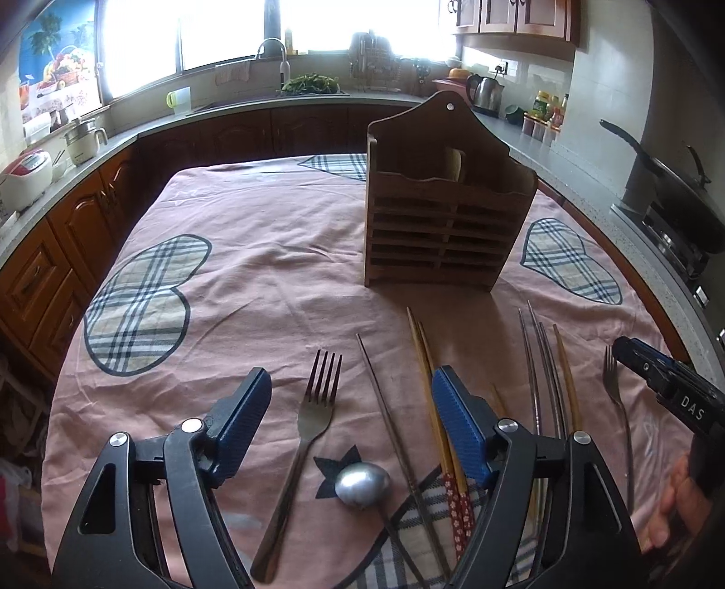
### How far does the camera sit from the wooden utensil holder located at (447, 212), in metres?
roughly 0.212 m

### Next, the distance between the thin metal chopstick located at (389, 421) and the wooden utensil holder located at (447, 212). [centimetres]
roughly 16.7 cm

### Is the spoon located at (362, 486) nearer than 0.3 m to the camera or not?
yes

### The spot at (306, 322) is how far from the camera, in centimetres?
roughly 23.7 cm

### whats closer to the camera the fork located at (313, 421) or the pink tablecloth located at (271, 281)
the fork

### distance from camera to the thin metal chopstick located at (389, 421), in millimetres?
roughly 179 mm

